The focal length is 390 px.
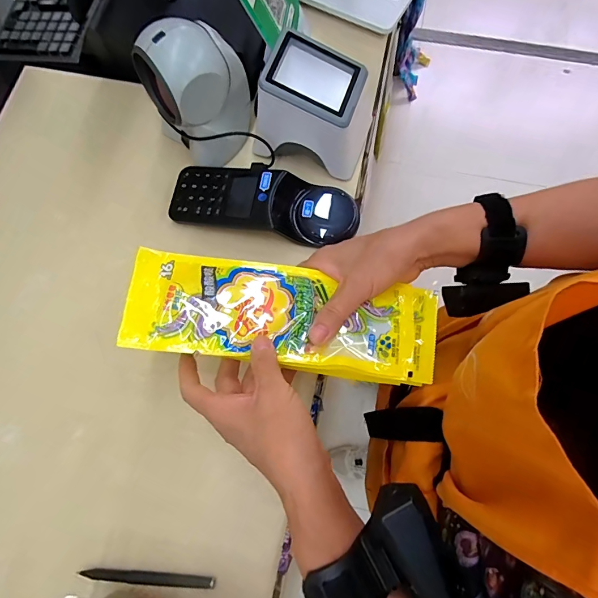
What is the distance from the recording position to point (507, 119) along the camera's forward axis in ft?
5.377

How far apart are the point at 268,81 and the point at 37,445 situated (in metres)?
0.443

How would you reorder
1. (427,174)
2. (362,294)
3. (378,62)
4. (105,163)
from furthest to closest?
1. (427,174)
2. (378,62)
3. (105,163)
4. (362,294)

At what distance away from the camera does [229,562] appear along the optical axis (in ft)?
1.250

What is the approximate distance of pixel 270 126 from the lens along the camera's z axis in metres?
0.442

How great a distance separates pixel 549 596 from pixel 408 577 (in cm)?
8.7

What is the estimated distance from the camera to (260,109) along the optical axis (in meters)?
0.429

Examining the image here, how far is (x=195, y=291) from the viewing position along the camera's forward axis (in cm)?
32.8

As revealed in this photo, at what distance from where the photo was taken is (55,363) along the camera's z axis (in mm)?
430

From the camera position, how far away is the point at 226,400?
285 millimetres

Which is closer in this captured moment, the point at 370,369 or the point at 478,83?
the point at 370,369

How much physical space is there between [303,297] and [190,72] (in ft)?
0.836

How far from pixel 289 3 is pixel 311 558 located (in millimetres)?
588

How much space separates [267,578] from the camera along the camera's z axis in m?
0.381

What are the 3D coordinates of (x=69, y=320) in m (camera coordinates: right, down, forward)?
(-0.263, 0.025, 0.446)

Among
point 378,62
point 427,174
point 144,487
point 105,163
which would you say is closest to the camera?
point 144,487

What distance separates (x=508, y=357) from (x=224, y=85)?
1.209 feet

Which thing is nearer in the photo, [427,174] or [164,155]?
[164,155]

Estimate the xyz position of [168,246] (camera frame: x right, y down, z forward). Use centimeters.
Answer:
(-15.6, -6.3, 46.4)

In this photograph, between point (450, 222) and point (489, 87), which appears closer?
point (450, 222)

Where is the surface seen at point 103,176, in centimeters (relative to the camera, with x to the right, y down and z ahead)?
(-25.1, -15.7, 49.9)

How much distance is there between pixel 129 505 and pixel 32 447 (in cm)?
12.0

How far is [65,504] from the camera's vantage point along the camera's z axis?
385 mm
